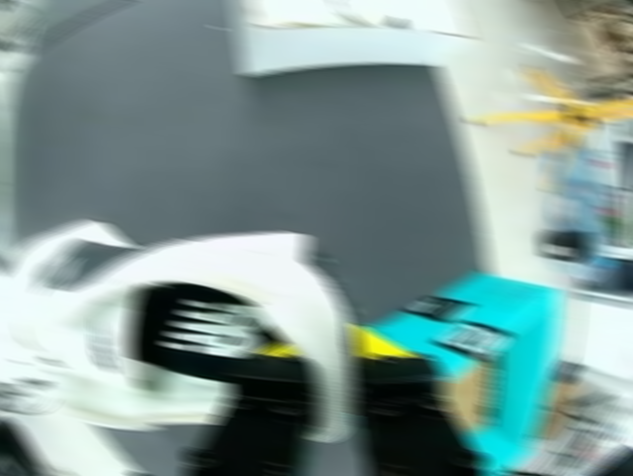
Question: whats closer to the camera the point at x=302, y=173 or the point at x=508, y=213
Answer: The point at x=302, y=173

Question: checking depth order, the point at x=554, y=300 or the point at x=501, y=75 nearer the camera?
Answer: The point at x=554, y=300

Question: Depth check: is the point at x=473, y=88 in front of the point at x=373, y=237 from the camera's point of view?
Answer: Nope

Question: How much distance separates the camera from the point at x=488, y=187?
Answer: Approx. 1.36 m

